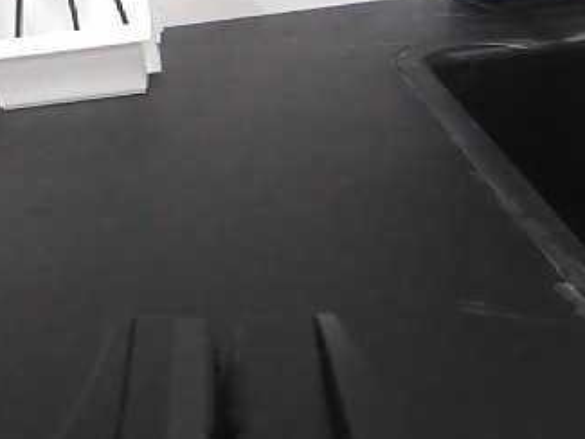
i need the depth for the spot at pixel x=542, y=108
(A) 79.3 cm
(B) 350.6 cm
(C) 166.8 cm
(A)
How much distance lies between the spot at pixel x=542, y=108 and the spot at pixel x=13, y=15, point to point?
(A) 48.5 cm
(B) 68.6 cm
(A)
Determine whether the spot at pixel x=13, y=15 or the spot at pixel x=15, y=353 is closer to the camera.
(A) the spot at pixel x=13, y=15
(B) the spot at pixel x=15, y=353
(B)
